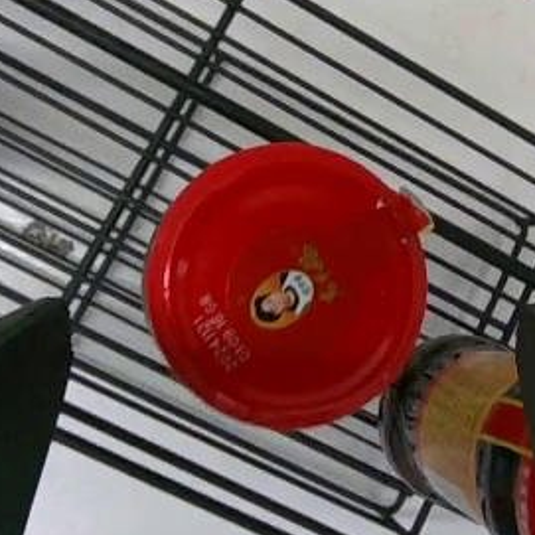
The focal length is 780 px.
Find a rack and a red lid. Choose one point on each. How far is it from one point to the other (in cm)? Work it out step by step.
Rack: at (50, 52), depth: about 43.2 cm
Red lid: at (287, 259), depth: about 17.6 cm
Gap in the image plane: about 17.6 cm
Depth gap = 43.2 - 17.6 = 25.6 cm
Straight-line distance = sqrt(gap in the image plane^2 + depth gap^2) = sqrt(17.6^2 + 25.6^2) = 31.1 cm
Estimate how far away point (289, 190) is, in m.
0.178
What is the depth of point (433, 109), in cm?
48.0
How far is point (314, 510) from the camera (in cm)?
45.2
